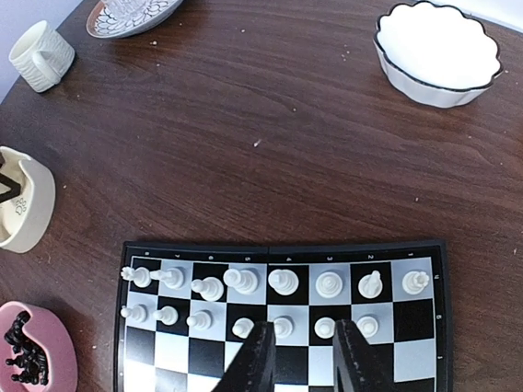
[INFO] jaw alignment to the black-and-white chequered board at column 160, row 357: Left 116mm, then down 139mm
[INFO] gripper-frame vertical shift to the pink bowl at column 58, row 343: Down 154mm
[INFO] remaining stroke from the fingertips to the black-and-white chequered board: 65mm
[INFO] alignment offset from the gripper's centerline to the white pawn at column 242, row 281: Left 45mm, then down 82mm
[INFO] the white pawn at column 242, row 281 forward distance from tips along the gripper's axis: 110mm
